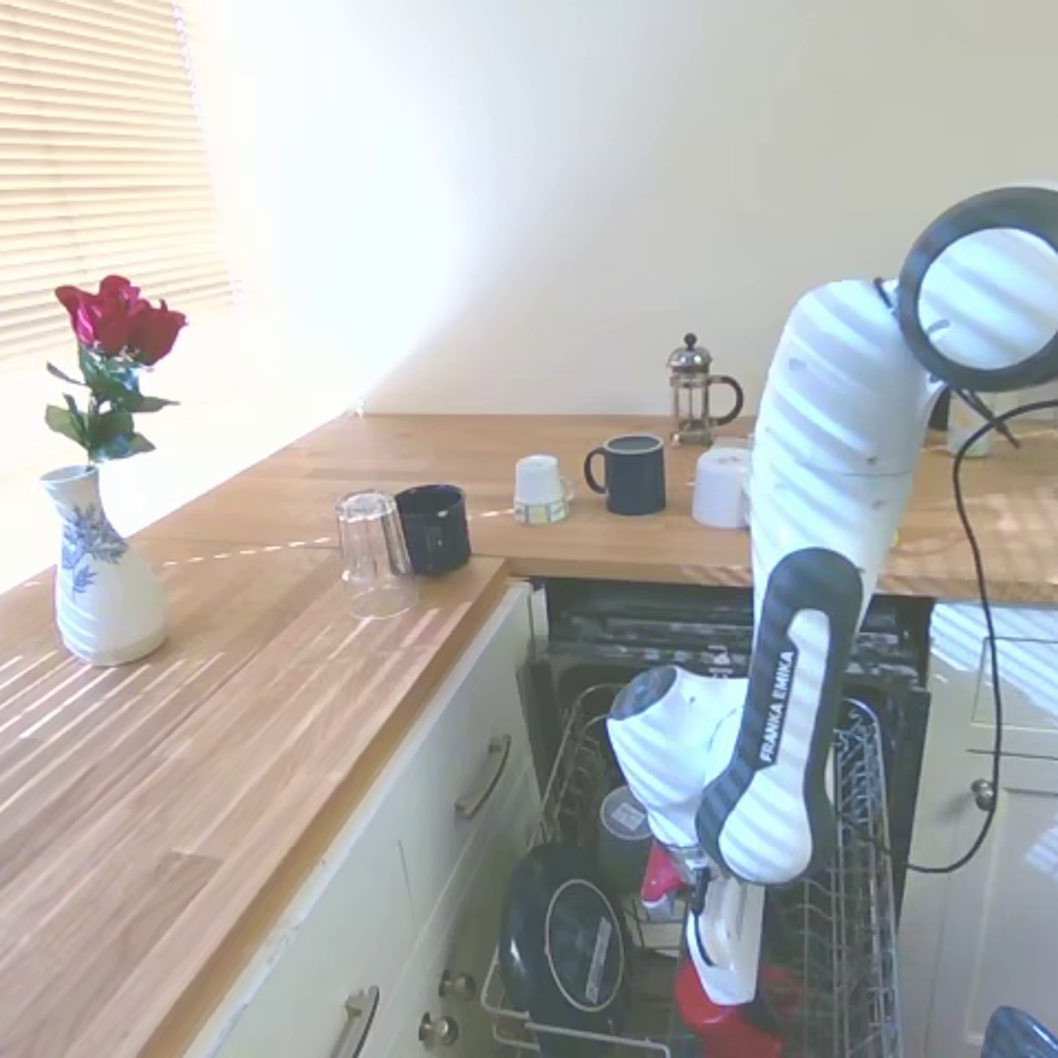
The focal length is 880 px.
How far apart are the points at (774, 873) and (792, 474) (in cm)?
28.2
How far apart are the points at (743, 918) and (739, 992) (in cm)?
6.3
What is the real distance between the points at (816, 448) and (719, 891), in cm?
39.7
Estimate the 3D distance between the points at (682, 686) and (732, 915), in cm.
19.9
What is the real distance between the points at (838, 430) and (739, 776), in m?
0.248
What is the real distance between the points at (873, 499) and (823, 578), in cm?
6.4
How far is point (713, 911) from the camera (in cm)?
72.3
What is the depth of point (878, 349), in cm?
54.7
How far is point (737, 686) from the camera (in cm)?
72.5
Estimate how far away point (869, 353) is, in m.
0.548
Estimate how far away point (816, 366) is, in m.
0.562
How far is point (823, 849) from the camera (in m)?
0.613
